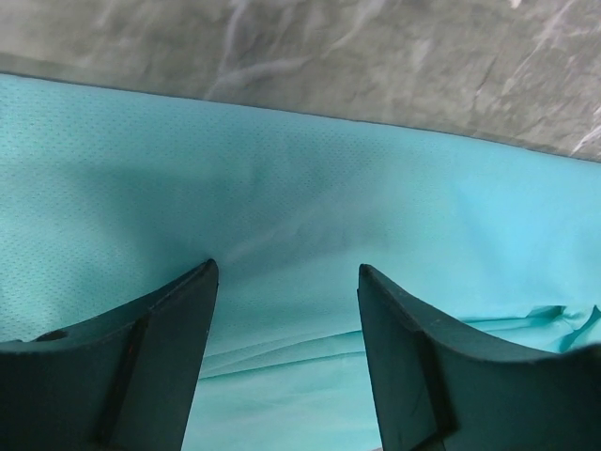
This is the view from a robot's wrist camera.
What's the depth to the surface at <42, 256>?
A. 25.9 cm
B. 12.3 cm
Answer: B. 12.3 cm
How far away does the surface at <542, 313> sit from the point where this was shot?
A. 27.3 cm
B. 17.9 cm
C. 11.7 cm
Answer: A. 27.3 cm
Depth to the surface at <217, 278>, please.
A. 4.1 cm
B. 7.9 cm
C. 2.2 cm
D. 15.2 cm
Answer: D. 15.2 cm
